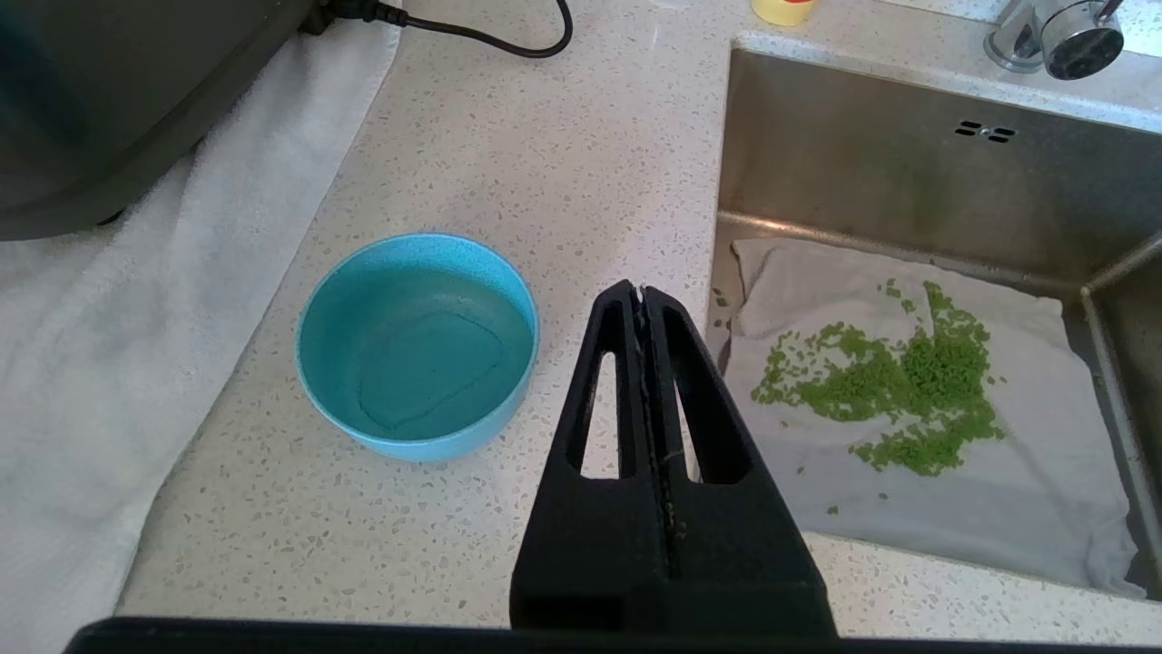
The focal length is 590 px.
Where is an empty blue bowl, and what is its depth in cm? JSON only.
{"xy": [417, 345], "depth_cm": 31.4}
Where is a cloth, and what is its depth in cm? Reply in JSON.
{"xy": [848, 485], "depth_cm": 51.5}
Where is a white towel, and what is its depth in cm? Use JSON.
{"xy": [137, 318], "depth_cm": 31.3}
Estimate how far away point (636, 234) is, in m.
0.37
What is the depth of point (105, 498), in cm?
28.5
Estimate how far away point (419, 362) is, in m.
0.31
